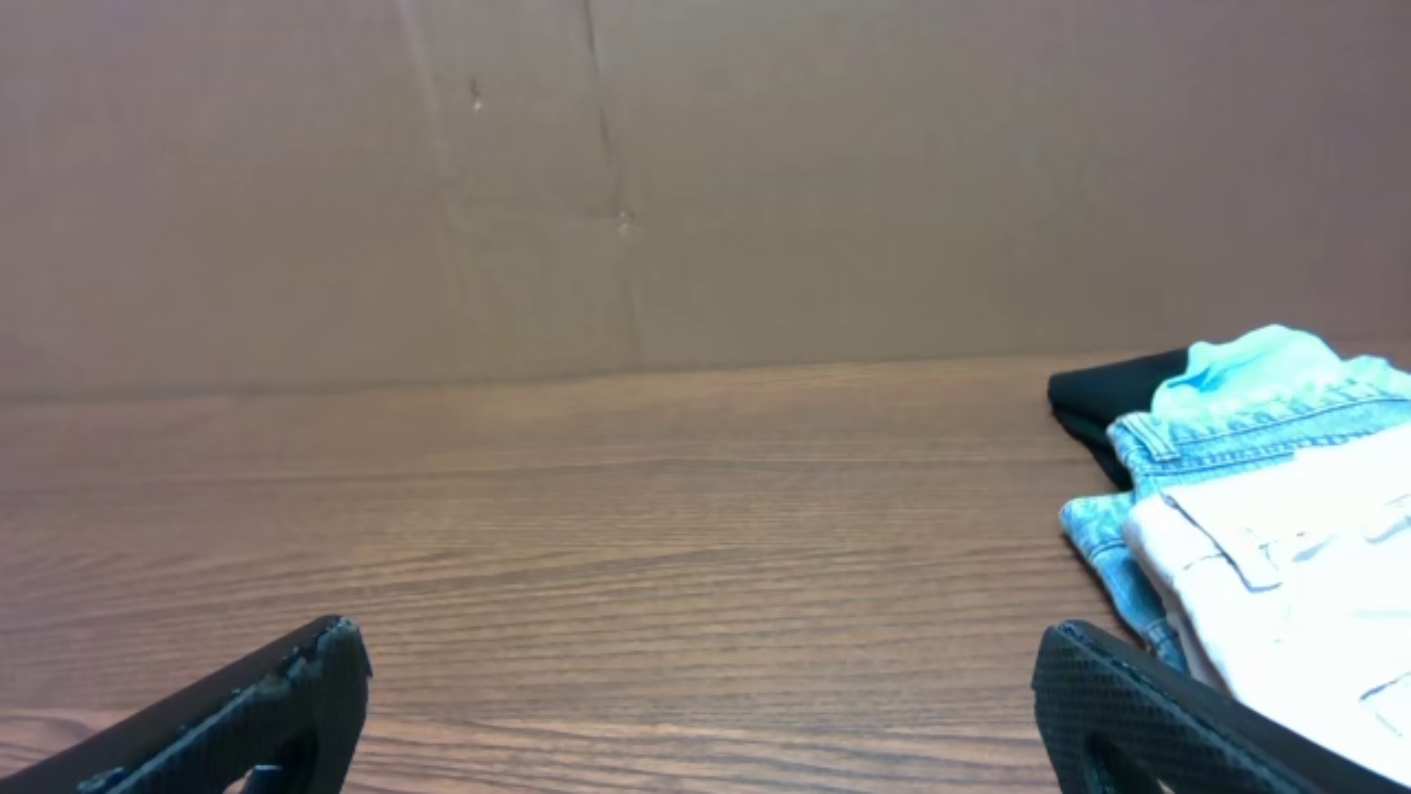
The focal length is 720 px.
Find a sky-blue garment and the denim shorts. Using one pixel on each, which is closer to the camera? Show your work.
Sky-blue garment: pixel (1275, 356), depth ~ 43.5 cm
Denim shorts: pixel (1218, 440), depth ~ 36.6 cm
Depths: 36.6 < 43.5
Closer to the camera: denim shorts
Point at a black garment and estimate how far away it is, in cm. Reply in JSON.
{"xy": [1099, 393], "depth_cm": 46.2}
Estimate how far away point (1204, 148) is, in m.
0.53
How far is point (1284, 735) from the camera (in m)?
0.06
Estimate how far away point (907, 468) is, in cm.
46.2
